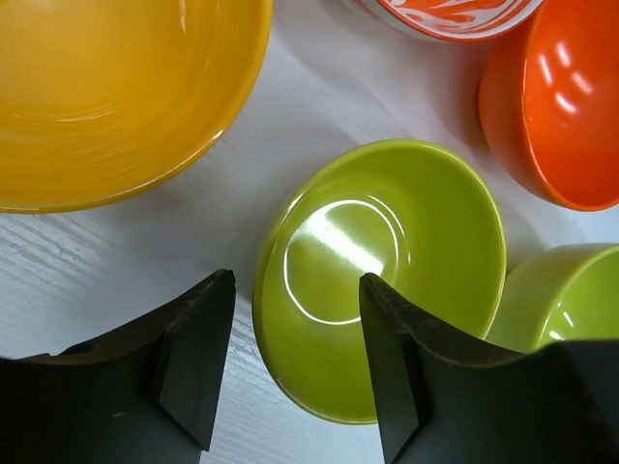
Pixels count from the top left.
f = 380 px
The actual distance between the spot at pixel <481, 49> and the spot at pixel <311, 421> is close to 21.7 cm.
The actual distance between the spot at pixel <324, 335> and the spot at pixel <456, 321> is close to 6.2 cm.
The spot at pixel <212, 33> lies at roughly 11.9 cm from the camera.
